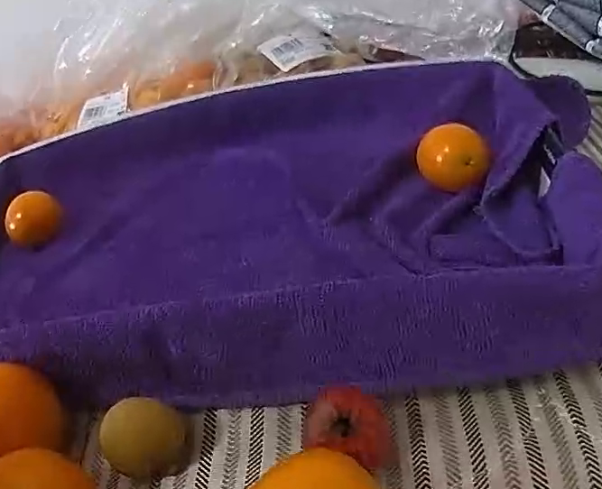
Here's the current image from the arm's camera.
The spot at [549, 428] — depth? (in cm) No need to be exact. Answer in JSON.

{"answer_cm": 14}

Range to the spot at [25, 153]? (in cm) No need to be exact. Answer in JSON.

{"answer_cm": 36}

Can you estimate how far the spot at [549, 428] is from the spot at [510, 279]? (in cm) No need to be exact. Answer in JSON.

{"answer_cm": 4}

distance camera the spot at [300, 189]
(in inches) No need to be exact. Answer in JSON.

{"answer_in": 10}

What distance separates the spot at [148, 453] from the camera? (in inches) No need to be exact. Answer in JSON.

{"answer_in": 6}

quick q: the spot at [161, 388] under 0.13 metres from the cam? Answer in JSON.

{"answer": false}

